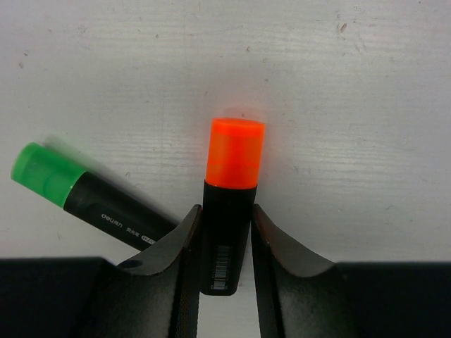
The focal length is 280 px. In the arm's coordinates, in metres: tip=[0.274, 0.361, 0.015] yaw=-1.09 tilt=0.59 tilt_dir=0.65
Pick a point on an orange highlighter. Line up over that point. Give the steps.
Orange highlighter: at (232, 176)
Going straight down, the gripper lands at: (228, 206)
Gap right in the picture ≈ 0.003 m
Gap up in the picture ≈ 0.021 m
Picture right, in the arm's axes = (cos(yaw), sin(yaw)) = (cos(-1.09), sin(-1.09)) = (0.462, -0.887)
Picture up, in the arm's axes = (-sin(yaw), cos(yaw)) = (0.887, 0.462)
Move = gap right × picture right + gap up × picture up = 0.003 × (0.462, -0.887) + 0.021 × (0.887, 0.462) = (0.020, 0.007) m
New position = tip + move = (0.274, 0.361) + (0.020, 0.007) = (0.294, 0.368) m
Length of the move = √(0.020² + 0.007²) = 0.021 m
Already lined up (within 0.02 m)? 0.021 ≥ 0.02, so no
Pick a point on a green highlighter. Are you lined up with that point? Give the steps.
Green highlighter: at (84, 197)
Going straight down, the gripper lands at: (228, 206)
Gap right in the picture ≈ -0.077 m
Gap up in the picture ≈ 0.006 m
Picture right, in the arm's axes = (cos(yaw), sin(yaw)) = (cos(-1.09), sin(-1.09)) = (0.462, -0.887)
Picture up, in the arm's axes = (-sin(yaw), cos(yaw)) = (0.887, 0.462)
Move = gap right × picture right + gap up × picture up = -0.077 × (0.462, -0.887) + 0.006 × (0.887, 0.462) = (-0.030, 0.071) m
New position = tip + move = (0.274, 0.361) + (-0.030, 0.071) = (0.244, 0.432) m
Length of the move = √((-0.030)² + 0.071²) = 0.077 m
Lined up (within 0.02 m)? 0.077 ≥ 0.02, so no
